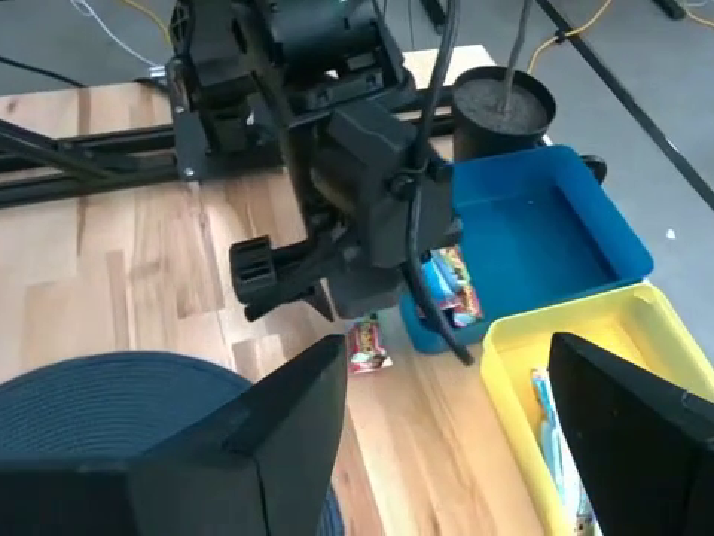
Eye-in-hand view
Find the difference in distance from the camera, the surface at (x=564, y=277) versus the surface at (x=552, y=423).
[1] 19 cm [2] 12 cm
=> 2
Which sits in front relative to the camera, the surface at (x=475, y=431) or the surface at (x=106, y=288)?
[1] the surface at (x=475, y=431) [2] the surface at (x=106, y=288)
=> 1
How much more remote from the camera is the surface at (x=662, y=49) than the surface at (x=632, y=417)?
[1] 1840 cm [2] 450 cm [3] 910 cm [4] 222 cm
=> 4
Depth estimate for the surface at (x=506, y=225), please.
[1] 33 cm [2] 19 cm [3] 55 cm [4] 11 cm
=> 3
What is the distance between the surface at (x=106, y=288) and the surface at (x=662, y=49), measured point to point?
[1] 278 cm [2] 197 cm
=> 1
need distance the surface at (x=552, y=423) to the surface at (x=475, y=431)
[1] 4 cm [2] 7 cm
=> 2
